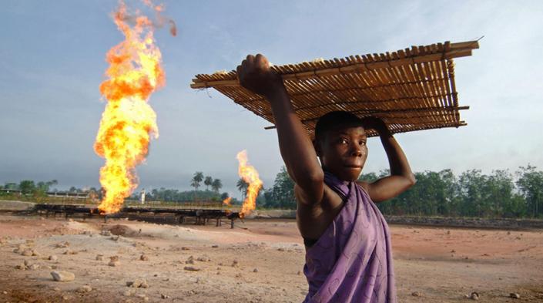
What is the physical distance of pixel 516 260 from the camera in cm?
1323

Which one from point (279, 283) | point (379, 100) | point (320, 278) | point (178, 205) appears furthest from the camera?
point (178, 205)

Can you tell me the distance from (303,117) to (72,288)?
544 cm

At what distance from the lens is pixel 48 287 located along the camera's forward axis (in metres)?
5.85

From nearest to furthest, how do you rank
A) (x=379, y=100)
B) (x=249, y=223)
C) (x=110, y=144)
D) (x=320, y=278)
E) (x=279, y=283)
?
(x=320, y=278)
(x=379, y=100)
(x=279, y=283)
(x=110, y=144)
(x=249, y=223)

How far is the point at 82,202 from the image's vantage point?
144ft

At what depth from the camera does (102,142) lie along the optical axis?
770 inches

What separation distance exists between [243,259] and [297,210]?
10070 mm

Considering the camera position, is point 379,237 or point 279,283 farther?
point 279,283

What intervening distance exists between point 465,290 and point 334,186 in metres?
7.78

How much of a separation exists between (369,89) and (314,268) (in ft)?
3.44

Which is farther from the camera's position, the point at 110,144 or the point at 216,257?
the point at 110,144

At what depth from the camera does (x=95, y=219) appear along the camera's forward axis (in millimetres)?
28891

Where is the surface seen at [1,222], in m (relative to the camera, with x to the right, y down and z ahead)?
(-15.14, 3.98, 19.86)

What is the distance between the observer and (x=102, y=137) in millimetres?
19359

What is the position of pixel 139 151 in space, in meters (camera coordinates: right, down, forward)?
(-7.57, 0.00, 20.31)

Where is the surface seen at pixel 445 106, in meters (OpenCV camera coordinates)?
(1.12, -0.29, 2.28)

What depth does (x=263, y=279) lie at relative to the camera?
7973 millimetres

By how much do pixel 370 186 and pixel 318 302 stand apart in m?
0.95

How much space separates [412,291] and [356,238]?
22.1 ft

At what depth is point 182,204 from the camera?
4662 centimetres

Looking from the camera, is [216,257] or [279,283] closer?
[279,283]

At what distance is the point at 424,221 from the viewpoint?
4438 centimetres
